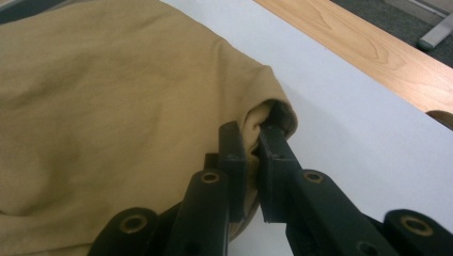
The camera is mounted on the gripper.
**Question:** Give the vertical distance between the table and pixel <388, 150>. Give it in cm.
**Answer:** 0.0 centimetres

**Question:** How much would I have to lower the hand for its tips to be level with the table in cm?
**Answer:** 10.5 centimetres

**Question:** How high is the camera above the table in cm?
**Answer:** 20.9 centimetres

